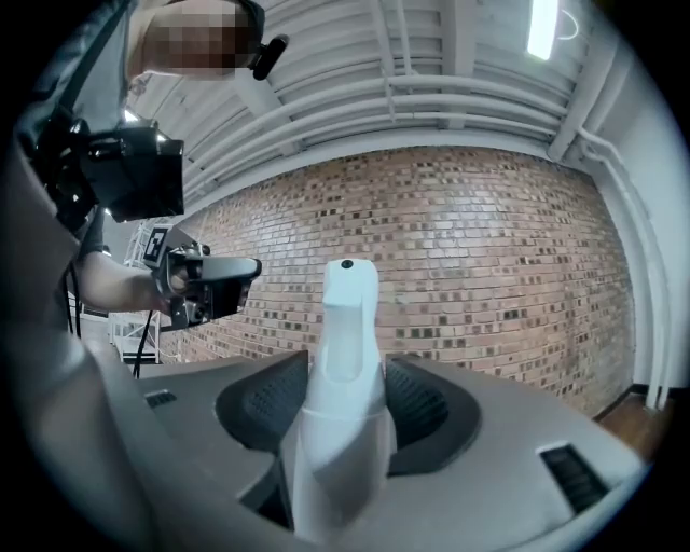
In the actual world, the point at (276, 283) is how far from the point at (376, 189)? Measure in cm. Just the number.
95.0
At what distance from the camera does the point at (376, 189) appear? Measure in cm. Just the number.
104.8
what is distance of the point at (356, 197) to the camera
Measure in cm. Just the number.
107.3
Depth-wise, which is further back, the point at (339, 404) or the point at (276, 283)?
point at (276, 283)
